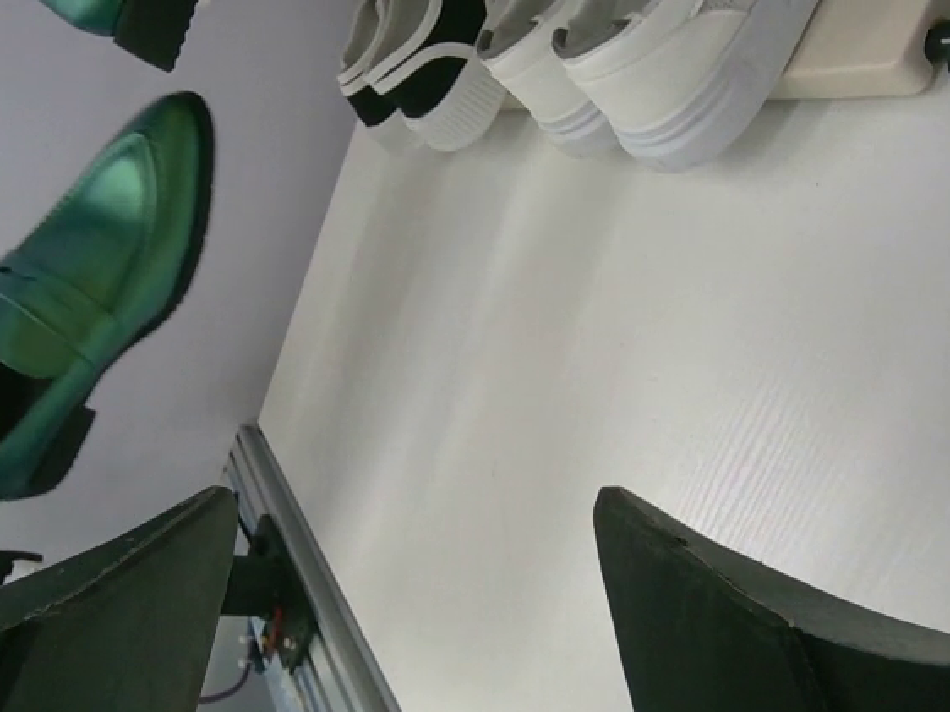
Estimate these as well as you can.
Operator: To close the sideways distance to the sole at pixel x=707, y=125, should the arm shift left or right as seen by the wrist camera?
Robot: Right.
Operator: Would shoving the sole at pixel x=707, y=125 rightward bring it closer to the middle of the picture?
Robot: No.
